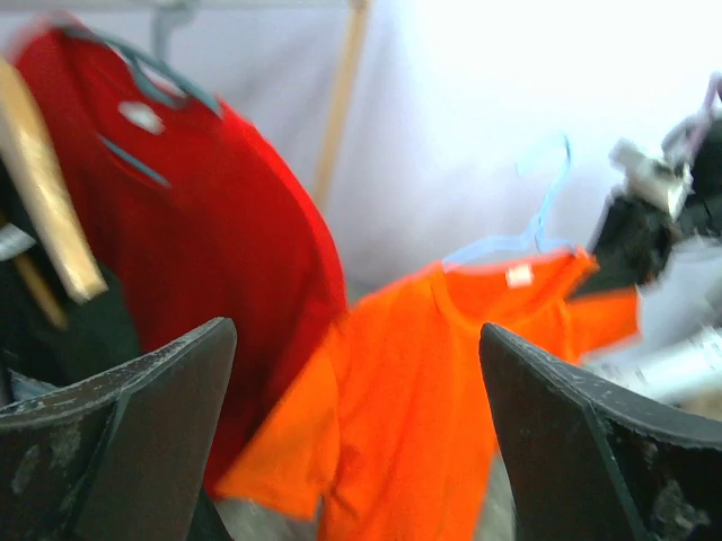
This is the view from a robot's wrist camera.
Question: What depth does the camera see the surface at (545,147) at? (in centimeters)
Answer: 78.5 cm

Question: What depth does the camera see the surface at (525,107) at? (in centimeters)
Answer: 75.9 cm

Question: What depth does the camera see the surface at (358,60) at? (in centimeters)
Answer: 78.4 cm

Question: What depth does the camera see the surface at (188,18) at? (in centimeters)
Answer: 79.5 cm

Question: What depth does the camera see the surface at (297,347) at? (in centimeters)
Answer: 36.0 cm

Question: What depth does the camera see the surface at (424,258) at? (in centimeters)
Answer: 97.0 cm

